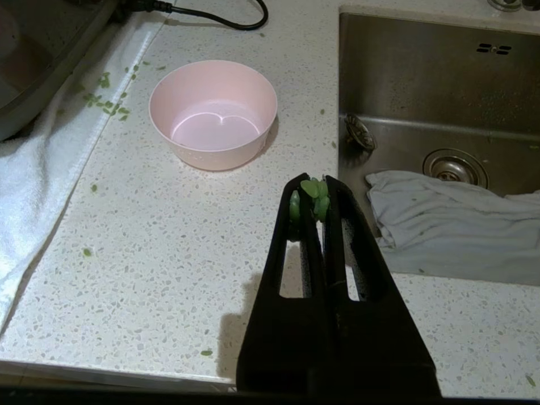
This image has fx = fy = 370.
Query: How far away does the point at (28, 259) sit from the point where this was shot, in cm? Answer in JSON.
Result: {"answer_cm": 31.1}
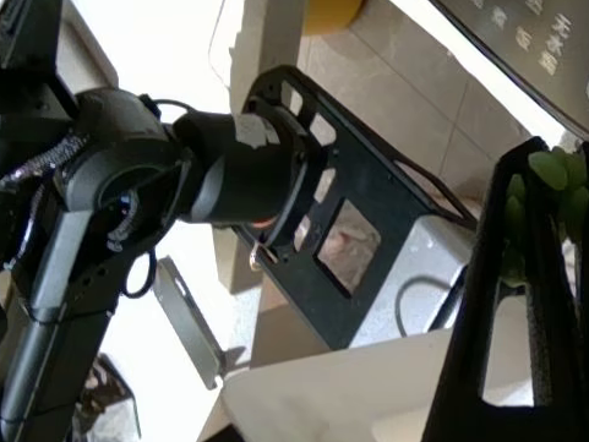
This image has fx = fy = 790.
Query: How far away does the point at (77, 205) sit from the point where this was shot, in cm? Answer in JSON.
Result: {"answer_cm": 48.9}
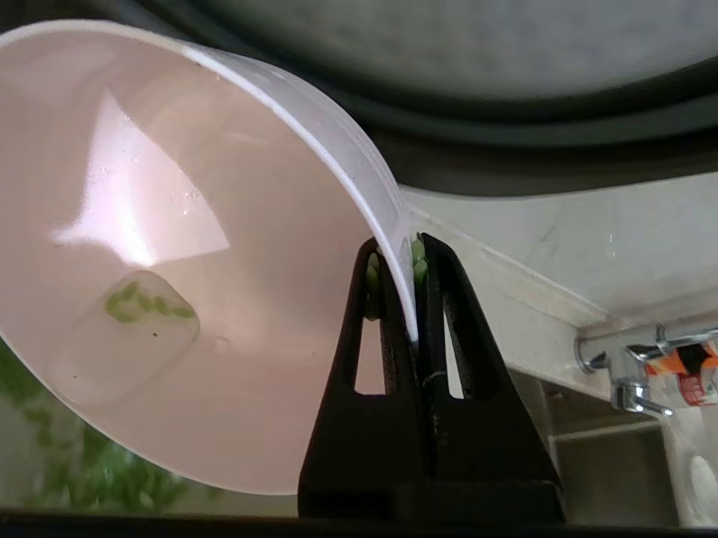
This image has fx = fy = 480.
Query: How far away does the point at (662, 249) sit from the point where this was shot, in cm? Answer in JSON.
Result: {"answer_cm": 45.4}
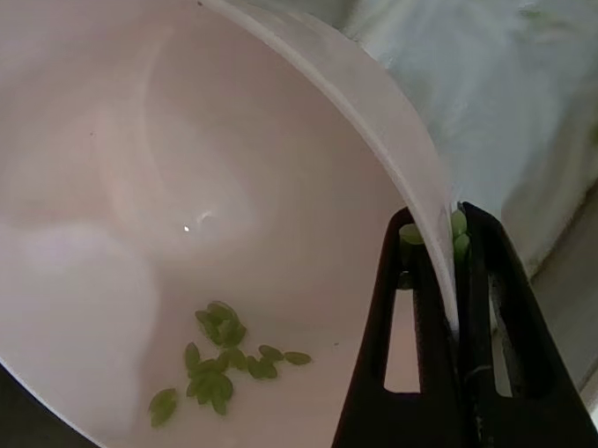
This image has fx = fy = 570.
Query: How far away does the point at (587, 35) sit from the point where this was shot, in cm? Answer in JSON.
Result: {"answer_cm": 41.5}
